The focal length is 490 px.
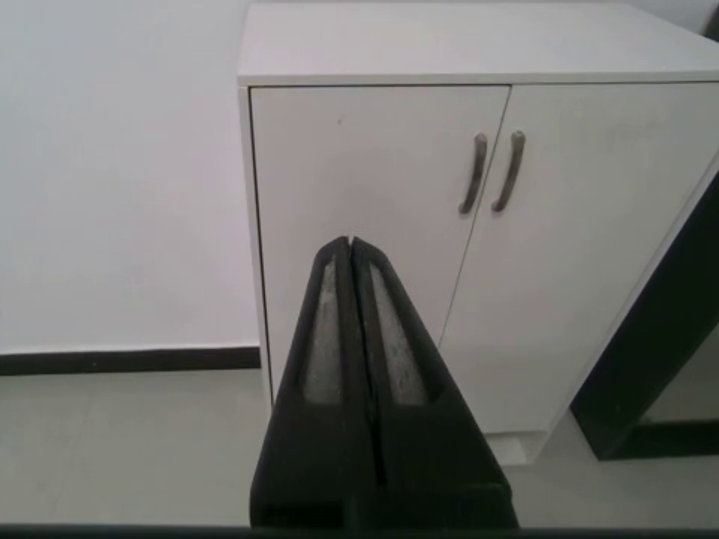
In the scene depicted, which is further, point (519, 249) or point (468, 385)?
point (468, 385)

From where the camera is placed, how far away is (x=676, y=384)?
0.76 m

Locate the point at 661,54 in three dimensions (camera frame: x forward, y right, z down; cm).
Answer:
(44.9, 25.7, -18.4)

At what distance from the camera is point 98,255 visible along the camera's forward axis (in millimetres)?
742

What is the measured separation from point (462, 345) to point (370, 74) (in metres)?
0.37

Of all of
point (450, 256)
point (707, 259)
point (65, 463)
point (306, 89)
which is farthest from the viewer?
point (65, 463)

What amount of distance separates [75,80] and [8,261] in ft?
1.12

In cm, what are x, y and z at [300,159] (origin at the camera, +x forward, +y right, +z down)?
(40.9, -5.0, -9.2)

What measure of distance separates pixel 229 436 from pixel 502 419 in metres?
0.46

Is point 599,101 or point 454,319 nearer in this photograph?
point 599,101

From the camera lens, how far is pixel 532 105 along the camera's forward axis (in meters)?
0.42

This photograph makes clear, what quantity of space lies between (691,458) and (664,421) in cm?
14.7

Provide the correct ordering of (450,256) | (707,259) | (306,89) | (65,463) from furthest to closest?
1. (65,463)
2. (707,259)
3. (450,256)
4. (306,89)

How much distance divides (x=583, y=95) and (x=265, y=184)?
271 millimetres

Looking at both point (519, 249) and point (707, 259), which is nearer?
point (519, 249)

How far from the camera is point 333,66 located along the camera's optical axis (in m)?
0.38

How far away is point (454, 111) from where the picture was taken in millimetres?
409

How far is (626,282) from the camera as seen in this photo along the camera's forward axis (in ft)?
1.90

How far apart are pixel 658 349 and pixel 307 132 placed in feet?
1.99

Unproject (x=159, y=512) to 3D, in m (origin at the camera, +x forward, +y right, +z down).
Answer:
(0.748, -0.319, 0.389)

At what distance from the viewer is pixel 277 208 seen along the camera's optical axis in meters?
0.44

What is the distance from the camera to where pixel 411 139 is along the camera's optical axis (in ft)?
1.37

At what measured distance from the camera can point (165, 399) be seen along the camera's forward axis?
0.89m
